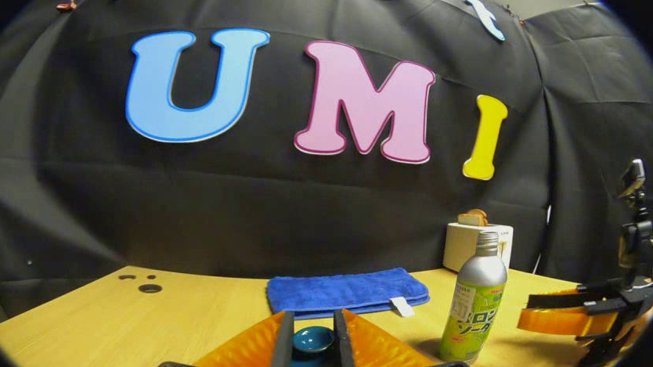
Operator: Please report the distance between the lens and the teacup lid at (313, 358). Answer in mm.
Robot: The teacup lid at (313, 358) has a depth from the camera of 89 mm.
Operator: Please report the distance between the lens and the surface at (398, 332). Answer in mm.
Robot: The surface at (398, 332) has a depth from the camera of 316 mm.
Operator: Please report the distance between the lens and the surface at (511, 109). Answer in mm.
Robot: The surface at (511, 109) has a depth from the camera of 703 mm.
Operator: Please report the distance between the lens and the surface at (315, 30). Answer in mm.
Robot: The surface at (315, 30) has a depth from the camera of 528 mm.
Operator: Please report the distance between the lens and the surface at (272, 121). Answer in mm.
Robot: The surface at (272, 121) has a depth from the camera of 503 mm.
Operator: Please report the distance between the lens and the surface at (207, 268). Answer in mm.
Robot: The surface at (207, 268) has a depth from the camera of 495 mm.
